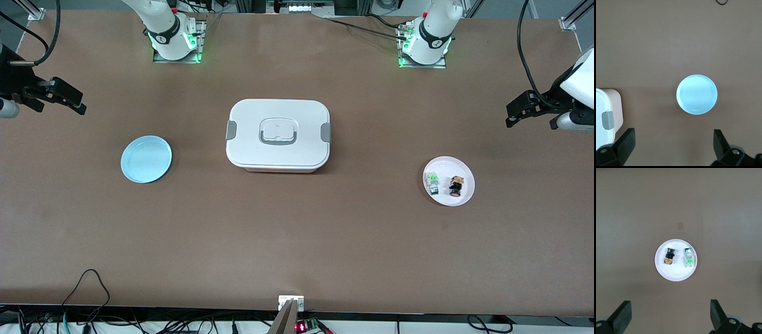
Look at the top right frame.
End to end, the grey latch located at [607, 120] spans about 7 cm.
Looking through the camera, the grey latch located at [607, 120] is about 47 cm away.
